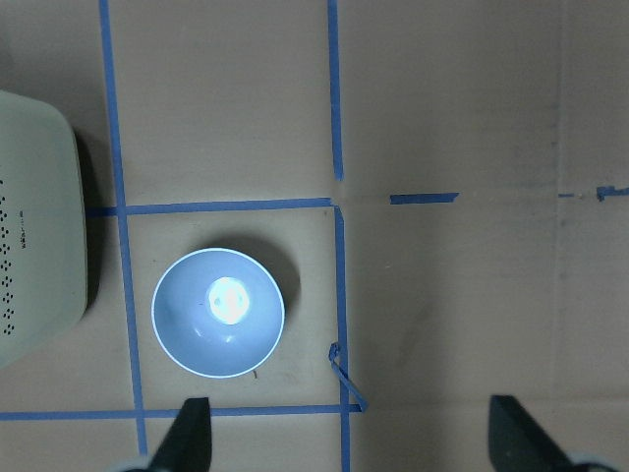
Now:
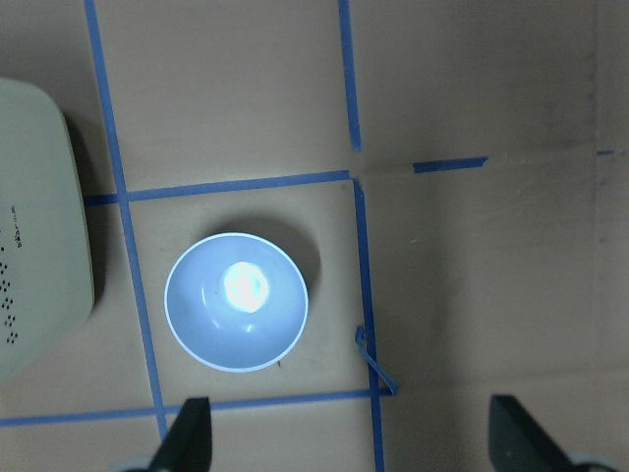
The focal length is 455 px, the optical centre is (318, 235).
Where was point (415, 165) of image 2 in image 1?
[391, 197]
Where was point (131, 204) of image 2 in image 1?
[128, 217]
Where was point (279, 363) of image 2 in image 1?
[256, 374]
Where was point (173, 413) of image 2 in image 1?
[152, 416]
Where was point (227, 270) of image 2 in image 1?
[212, 284]
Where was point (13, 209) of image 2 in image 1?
[21, 214]
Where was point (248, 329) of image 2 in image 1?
[227, 340]
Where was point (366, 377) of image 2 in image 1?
[337, 393]
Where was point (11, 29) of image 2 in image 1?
[33, 53]
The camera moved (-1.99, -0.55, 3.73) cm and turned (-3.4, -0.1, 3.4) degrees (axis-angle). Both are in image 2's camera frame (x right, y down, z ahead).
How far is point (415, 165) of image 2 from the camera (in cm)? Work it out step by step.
Same point in image 1: (391, 197)
Lens distortion: small
Without the rotation = (391, 197) rotated by (3.4, 0.1, -3.4) degrees = (389, 165)
Parallax in x = 389 - 415 = -26 px
Pixels from centre = 389 - 318 = 71 px
Depth = (focal length · move right - pixels from centre · move ahead) / parallax = (455 · (-1.99) - 71 · 3.73) / (-26) = (-905.45 - 264.83) / (-26) = -1170.28 / (-26) = 45.0 cm
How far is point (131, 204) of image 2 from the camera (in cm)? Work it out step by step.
Same point in image 1: (128, 217)
Lens distortion: small
Without the rotation = (128, 217) rotated by (3.4, 0.1, -3.4) degrees = (127, 201)
Parallax in x = 127 - 131 = -4 px, too small to triangulate
Depth by eye ≈ 46.6 cm
